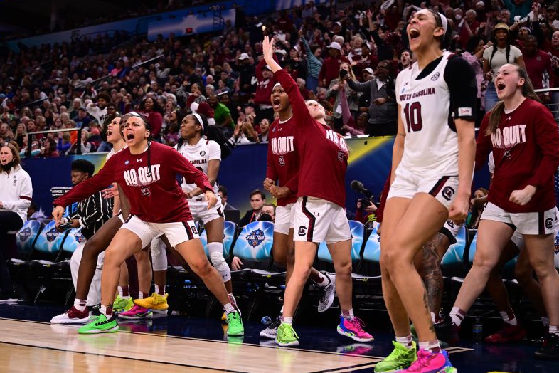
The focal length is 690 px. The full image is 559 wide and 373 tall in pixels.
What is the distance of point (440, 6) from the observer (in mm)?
12842

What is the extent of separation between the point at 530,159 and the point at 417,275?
1.81 m

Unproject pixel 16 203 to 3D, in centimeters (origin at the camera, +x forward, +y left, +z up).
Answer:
(876, 336, -21)

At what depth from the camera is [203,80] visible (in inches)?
638

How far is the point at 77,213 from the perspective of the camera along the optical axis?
725 centimetres

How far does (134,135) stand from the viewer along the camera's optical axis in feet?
19.2

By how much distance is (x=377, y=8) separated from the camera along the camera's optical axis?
14.7 meters

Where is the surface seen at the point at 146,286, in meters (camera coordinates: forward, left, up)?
(7.21, 1.39, -1.05)

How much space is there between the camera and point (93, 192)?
19.9 ft

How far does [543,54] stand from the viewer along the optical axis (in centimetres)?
880

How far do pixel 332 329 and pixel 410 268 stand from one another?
3.00m

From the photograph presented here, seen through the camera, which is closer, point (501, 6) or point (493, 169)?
point (493, 169)

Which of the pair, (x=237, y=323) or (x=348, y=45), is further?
(x=348, y=45)

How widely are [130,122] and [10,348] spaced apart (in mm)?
2099

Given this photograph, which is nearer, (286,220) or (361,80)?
(286,220)

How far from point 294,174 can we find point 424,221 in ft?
7.45

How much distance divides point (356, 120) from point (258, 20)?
11279mm

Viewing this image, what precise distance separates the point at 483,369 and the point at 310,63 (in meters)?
9.39

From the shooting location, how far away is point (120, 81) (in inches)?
767

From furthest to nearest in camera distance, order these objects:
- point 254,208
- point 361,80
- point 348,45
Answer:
point 348,45 > point 361,80 > point 254,208

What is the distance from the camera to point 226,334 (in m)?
5.89

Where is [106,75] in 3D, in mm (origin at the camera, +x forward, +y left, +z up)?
(21598, 5448, 3501)

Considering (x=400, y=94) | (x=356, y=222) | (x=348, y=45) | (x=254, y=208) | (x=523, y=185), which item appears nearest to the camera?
(x=400, y=94)
